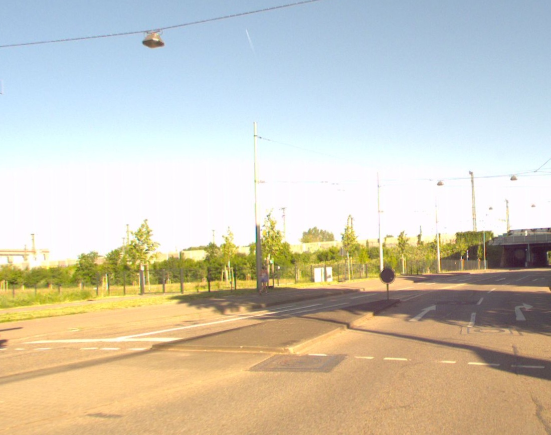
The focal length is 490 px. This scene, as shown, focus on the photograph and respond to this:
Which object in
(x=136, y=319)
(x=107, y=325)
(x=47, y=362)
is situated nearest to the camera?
(x=47, y=362)

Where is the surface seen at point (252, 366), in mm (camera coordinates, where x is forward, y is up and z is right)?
(7848, -2297, -277)

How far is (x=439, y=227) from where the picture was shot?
62.1 meters

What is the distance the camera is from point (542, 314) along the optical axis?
12405 millimetres

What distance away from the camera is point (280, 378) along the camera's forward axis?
6.79 metres

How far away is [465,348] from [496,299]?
1203 cm

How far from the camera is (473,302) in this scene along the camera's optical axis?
17684 millimetres

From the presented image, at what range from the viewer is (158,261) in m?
41.1

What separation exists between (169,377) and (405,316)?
331 inches

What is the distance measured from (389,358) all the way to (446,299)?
45.2 feet

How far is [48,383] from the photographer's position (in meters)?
7.65

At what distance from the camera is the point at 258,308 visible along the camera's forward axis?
23.4 metres

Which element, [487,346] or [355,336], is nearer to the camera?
[487,346]

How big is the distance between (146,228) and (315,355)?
34.1 metres

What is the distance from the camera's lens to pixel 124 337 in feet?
49.1

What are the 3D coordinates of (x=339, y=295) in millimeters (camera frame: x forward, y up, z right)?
(29473, -4644, 4016)

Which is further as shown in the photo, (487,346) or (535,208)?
(535,208)

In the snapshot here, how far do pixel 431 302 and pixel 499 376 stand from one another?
13.7 meters

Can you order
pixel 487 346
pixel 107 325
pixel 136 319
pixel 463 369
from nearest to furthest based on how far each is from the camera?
pixel 463 369
pixel 487 346
pixel 107 325
pixel 136 319

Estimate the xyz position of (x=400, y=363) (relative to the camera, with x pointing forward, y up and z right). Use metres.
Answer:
(7.10, -2.20, 1.90)

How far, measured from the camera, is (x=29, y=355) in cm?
1189

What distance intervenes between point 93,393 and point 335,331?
18.5 feet
